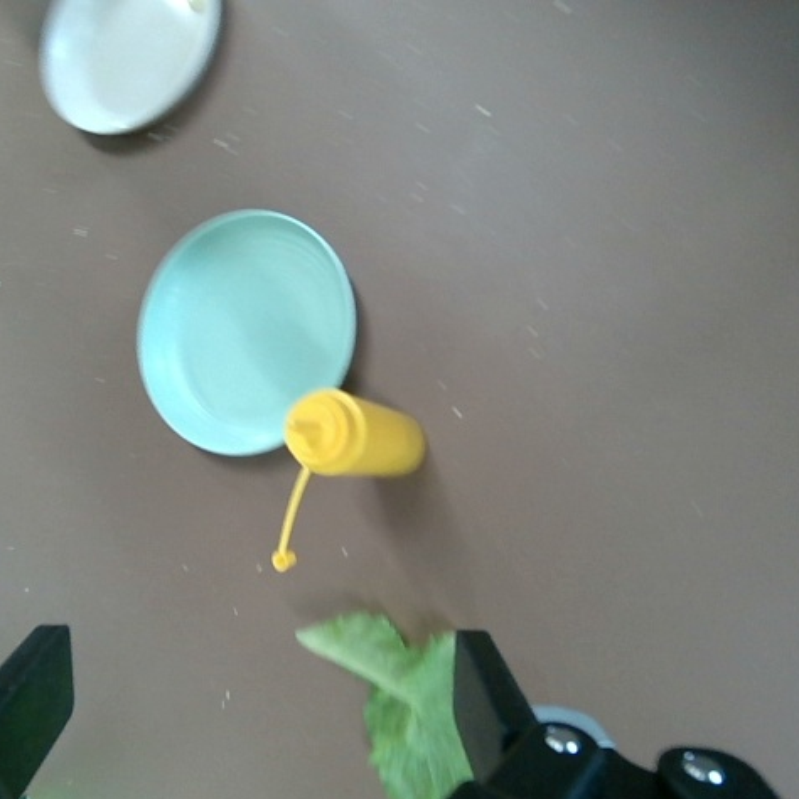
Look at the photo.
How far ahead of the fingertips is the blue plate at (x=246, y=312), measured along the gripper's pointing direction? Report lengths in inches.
16 inches
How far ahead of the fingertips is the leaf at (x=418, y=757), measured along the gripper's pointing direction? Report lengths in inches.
10 inches
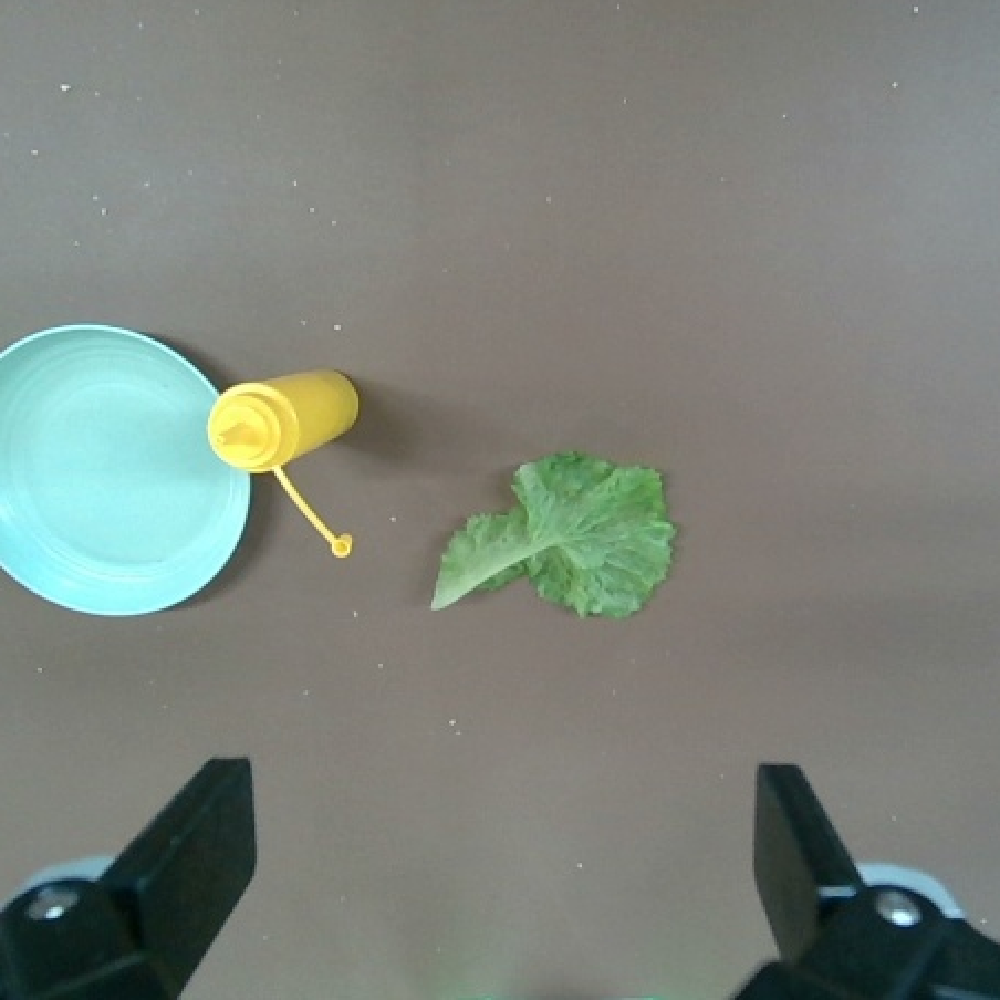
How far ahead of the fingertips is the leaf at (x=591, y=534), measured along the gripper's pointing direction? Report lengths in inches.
16 inches
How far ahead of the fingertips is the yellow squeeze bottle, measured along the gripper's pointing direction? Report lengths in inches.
11 inches
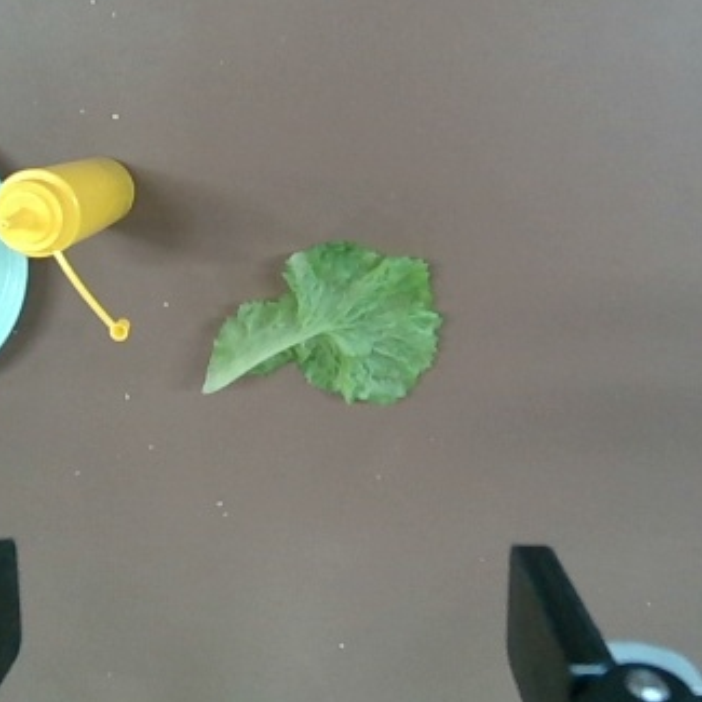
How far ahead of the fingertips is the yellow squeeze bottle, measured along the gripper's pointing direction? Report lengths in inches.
11 inches
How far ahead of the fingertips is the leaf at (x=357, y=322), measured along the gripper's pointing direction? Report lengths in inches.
16 inches
